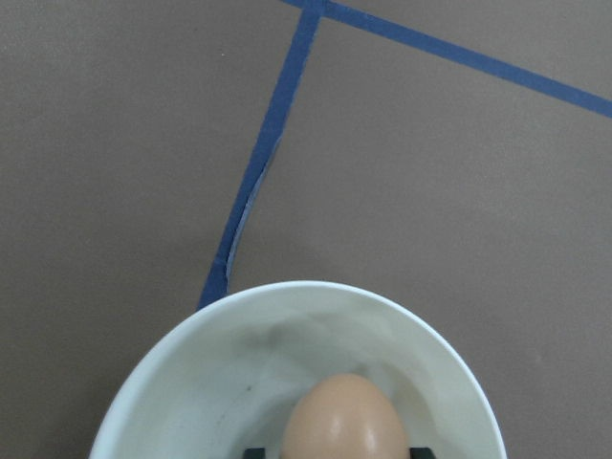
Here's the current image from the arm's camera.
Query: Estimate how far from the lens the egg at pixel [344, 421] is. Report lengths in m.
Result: 0.149
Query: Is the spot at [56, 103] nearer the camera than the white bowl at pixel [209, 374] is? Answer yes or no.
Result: No.
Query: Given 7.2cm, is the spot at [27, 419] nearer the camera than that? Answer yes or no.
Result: No.
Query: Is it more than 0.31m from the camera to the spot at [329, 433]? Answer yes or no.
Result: No.
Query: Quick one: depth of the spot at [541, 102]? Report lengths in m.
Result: 0.227
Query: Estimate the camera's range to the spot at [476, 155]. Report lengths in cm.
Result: 21.4
